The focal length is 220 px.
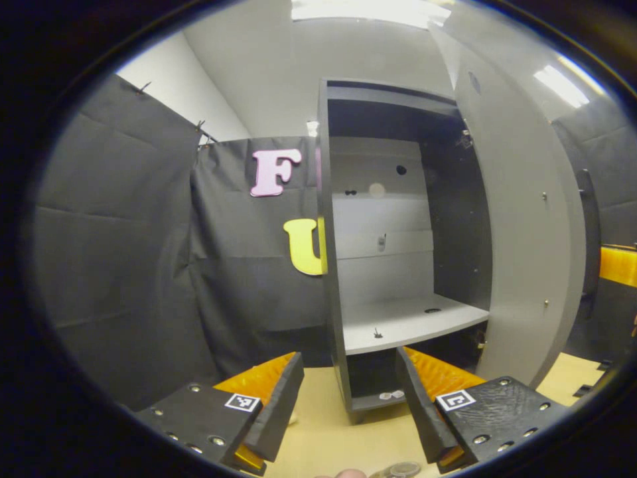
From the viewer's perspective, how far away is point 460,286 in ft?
1.614

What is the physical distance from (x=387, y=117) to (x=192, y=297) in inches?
45.14

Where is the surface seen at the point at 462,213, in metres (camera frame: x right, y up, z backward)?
(0.391, 0.083, -0.479)

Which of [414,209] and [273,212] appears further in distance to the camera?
[273,212]

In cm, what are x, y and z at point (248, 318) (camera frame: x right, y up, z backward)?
(-35.0, -43.2, -93.0)

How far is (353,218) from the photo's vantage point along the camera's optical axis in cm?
65.3

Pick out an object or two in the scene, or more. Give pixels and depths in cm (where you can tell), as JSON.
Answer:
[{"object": "light wooden tabletop", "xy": [330, 431]}, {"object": "grey cabinet", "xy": [331, 266], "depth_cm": 33.5}]

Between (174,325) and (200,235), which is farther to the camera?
(200,235)

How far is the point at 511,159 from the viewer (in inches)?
10.67

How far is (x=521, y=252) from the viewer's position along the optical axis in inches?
10.81

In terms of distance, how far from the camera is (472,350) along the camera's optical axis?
0.379 m

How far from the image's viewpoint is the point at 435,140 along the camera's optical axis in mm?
555

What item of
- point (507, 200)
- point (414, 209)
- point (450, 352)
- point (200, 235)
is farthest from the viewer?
point (200, 235)

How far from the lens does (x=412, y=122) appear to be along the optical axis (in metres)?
0.505

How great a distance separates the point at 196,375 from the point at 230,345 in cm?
27.9

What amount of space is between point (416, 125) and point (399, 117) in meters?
0.075

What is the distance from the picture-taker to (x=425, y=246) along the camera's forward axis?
25.77 inches

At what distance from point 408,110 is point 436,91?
145 mm
